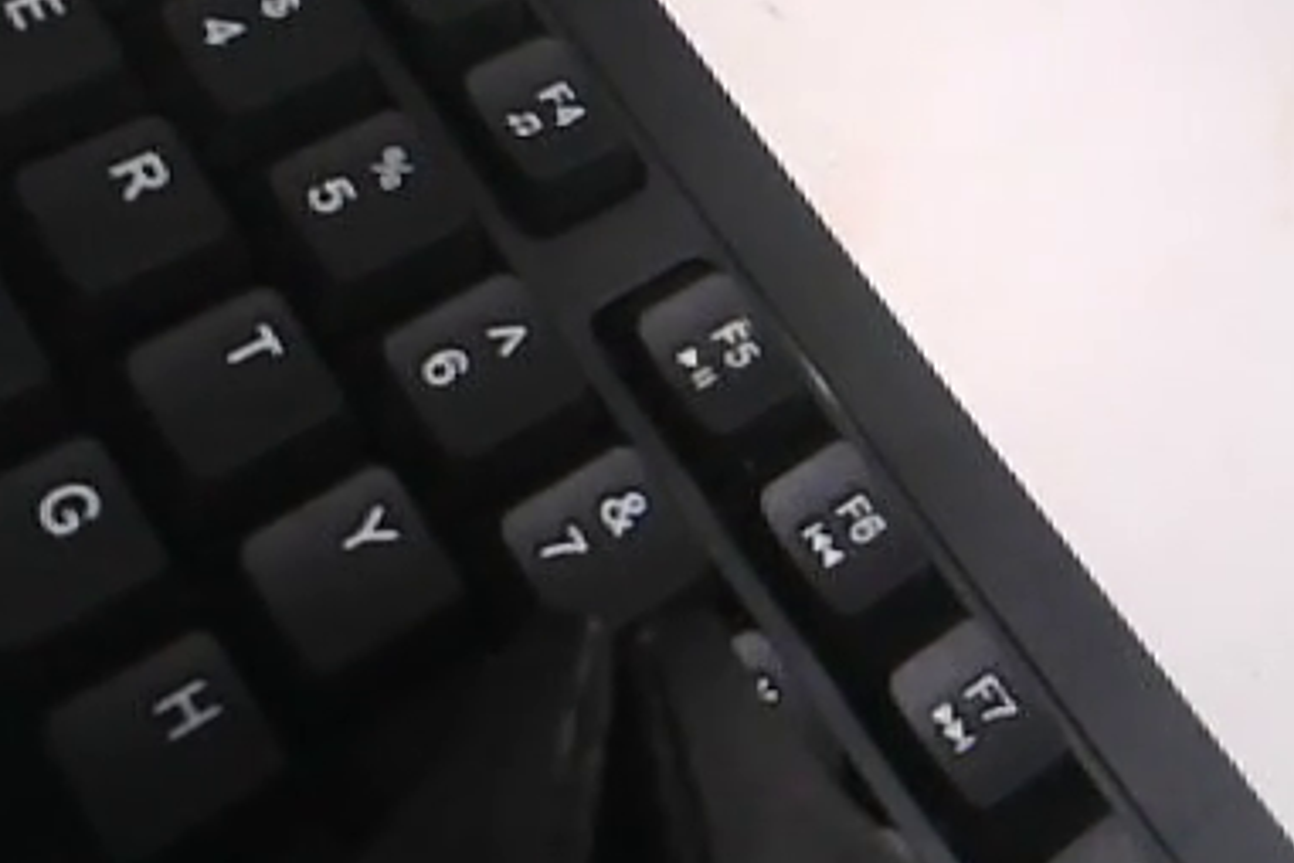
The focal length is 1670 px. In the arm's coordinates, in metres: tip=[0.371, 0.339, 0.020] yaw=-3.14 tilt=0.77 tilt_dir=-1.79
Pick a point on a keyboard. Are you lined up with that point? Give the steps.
Keyboard: pixel (154, 263)
Where the gripper would land if lowered vertically: (570, 839)
Offset right in the image ≈ -0.037 m
Offset up in the image ≈ 0.047 m
Image right, in the arm's axes = (cos(yaw), sin(yaw)) = (cos(-3.14), sin(-3.14)) = (-1.000, -0.002)
Image up, in the arm's axes = (-sin(yaw), cos(yaw)) = (0.002, -1.000)
Move = offset right · image right + offset up · image up = -0.037 · (-1.000, -0.002) + 0.047 · (0.002, -1.000) = (0.037, -0.047) m
Target = tip + move = (0.371, 0.339) + (0.037, -0.047) = (0.408, 0.292) m
Distance to move = √(0.037² + (-0.047)²) = 0.060 m
Lined up (within 0.02 m)? 0.060 ≥ 0.02, so no
